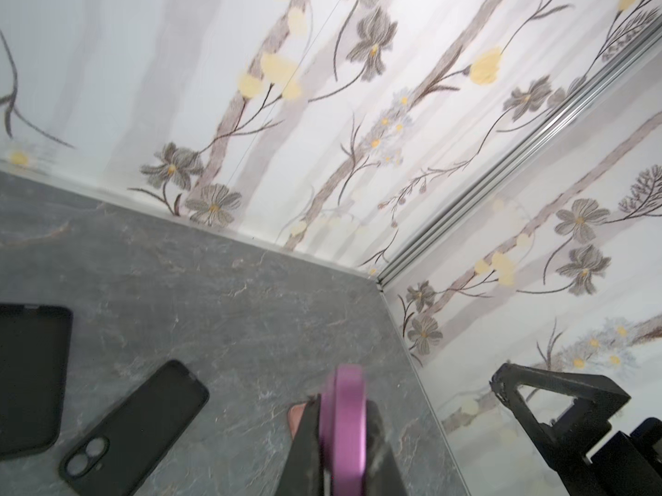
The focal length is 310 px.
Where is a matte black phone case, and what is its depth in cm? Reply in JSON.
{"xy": [143, 427], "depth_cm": 35.8}
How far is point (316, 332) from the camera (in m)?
0.657
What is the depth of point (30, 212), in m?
0.422
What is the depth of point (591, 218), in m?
0.705
